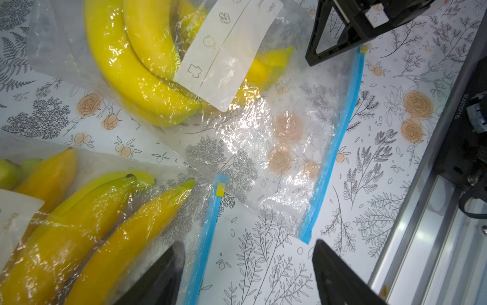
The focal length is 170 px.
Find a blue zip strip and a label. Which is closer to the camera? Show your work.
Blue zip strip: at (322, 184), depth ≈ 19.8 cm
Label: at (222, 51), depth ≈ 15.9 cm
Depths: 15.9 < 19.8
Closer to the camera: label
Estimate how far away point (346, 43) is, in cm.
18.9
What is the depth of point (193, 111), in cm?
17.7
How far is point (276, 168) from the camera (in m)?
0.20
